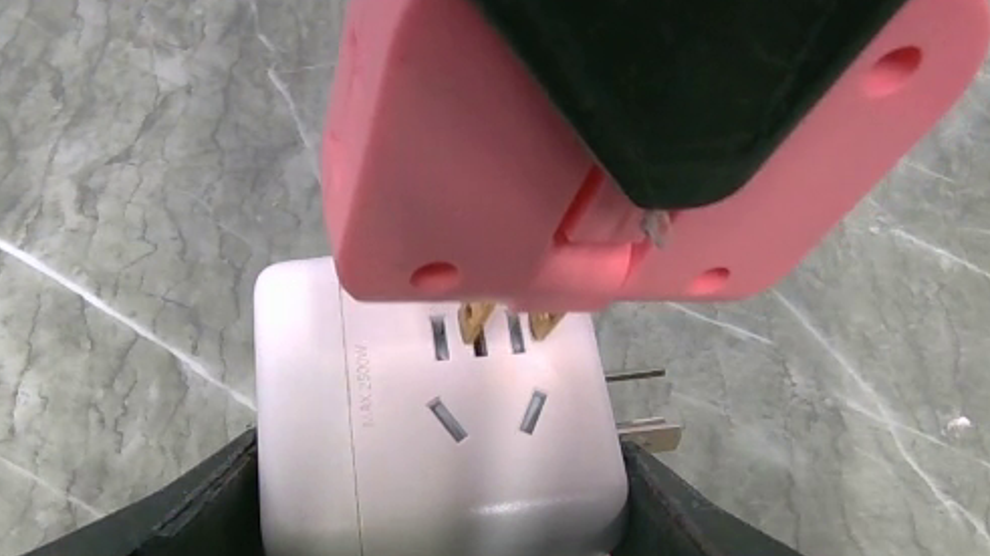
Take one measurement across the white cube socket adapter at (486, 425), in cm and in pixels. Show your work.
Real size ≈ 5.5 cm
Opposite edges: (260, 443), (611, 416)
Size in the image = √((611 - 260)² + (443 - 416)²) = 352 px
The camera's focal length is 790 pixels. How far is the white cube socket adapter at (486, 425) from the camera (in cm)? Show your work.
Distance from the camera = focal length · real size / size in the image = 790 · 5.5 / 352 = 12.3 cm
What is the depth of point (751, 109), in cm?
6.8
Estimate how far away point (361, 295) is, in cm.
9.4
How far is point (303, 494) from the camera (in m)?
0.12
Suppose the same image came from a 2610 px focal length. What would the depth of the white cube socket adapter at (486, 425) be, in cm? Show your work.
Distance from the camera = focal length · real size / size in the image = 2610 · 5.5 / 352 = 40.8 cm
